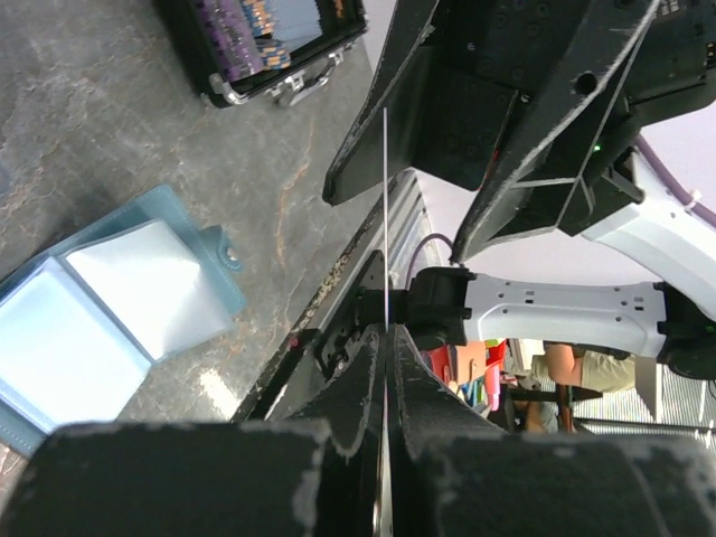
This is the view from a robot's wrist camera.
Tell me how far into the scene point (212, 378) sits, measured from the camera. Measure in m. 0.398 metres.
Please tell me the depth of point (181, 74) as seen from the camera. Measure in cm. 38.2 centimetres.
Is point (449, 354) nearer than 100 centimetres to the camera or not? Yes.
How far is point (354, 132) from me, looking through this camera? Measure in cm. 18.0 centimetres.
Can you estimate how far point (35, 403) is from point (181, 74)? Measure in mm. 251 millimetres.
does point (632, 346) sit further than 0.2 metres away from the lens Yes.
